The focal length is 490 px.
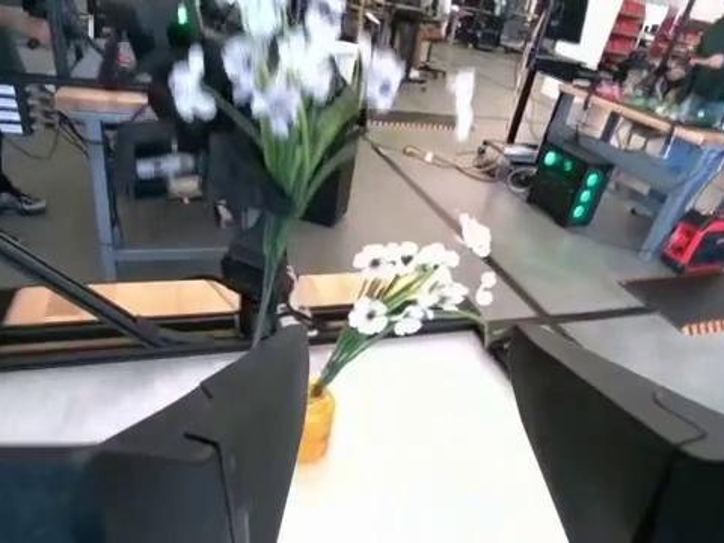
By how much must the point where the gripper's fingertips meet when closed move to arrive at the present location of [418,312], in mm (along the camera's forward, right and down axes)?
(328, 41, 19)

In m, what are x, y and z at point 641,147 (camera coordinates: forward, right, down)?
(3.268, 1.866, -0.831)

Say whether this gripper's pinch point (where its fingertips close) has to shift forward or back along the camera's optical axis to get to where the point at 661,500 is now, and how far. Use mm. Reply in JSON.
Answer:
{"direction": "back", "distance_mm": 49}

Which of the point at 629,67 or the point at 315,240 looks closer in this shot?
the point at 315,240

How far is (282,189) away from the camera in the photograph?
37.0 cm

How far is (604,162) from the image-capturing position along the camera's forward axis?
3214mm

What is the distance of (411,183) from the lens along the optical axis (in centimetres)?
363.8

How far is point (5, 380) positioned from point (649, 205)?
12.595 ft

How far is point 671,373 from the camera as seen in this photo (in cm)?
219.2

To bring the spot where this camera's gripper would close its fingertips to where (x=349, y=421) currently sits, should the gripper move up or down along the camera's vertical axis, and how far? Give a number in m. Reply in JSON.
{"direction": "down", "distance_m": 0.177}

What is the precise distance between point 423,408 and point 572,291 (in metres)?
2.244

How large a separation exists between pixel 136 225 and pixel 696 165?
305.6 centimetres

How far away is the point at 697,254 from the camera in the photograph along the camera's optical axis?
2989 mm

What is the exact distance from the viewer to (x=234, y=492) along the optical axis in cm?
6.4

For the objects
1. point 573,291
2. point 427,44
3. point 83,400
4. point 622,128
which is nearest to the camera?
point 83,400

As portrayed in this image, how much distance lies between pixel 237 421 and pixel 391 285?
0.362 metres

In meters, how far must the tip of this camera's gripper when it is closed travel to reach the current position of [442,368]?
0.665

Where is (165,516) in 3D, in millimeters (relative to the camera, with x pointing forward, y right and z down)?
(46, -19, 23)

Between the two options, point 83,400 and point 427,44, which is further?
point 427,44

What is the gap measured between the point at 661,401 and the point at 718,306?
10.887 ft

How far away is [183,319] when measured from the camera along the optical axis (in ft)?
2.421

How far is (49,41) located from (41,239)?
3.108 ft

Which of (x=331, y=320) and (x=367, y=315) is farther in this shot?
(x=331, y=320)

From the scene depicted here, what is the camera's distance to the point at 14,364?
0.622 m

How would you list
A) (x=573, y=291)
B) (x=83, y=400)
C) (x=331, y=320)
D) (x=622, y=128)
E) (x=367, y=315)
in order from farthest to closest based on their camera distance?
(x=622, y=128)
(x=573, y=291)
(x=331, y=320)
(x=83, y=400)
(x=367, y=315)

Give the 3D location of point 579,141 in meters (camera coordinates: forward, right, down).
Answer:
(3.477, 1.545, -0.926)

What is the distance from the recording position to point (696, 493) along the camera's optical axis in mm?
55
